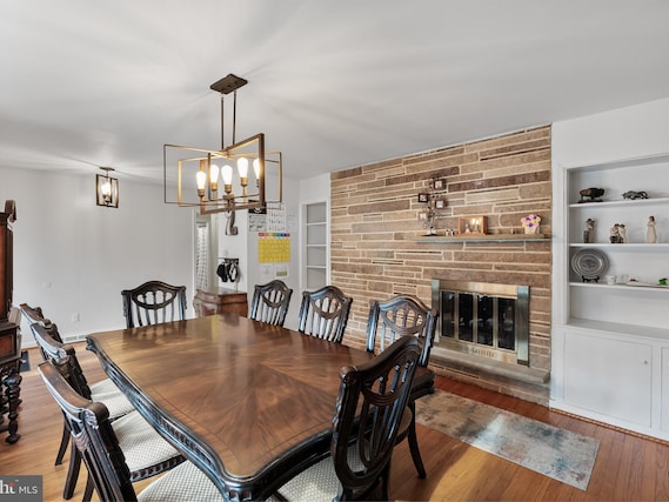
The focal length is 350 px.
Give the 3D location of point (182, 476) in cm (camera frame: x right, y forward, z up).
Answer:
(-61, 143, -91)

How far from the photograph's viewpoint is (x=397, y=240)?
413 centimetres

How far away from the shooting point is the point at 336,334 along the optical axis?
2.49 m

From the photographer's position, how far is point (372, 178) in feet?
14.4

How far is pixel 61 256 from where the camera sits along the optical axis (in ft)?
16.2

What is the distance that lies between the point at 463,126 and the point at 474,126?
9 centimetres

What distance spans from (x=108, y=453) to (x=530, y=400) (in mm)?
3281

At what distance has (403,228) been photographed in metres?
4.08

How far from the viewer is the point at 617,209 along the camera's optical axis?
9.51ft

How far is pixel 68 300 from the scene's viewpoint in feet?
16.4

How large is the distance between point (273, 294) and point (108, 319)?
3645 mm

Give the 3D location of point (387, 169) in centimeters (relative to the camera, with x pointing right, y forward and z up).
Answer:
(64, 423, 97)

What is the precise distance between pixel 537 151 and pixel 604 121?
0.49m

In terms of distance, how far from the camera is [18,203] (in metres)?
4.60

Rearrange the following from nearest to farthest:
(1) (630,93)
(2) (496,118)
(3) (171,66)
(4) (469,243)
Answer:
(3) (171,66) → (1) (630,93) → (2) (496,118) → (4) (469,243)

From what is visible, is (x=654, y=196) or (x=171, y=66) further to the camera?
(x=654, y=196)

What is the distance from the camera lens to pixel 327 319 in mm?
2618

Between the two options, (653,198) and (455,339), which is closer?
(653,198)

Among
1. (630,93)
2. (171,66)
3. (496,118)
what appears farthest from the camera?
(496,118)

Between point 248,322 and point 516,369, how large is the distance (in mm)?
2353

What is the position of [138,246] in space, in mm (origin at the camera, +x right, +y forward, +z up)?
(-3080, 5571, 75)

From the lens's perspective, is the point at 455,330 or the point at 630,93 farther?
the point at 455,330

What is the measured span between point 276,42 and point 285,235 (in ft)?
11.8
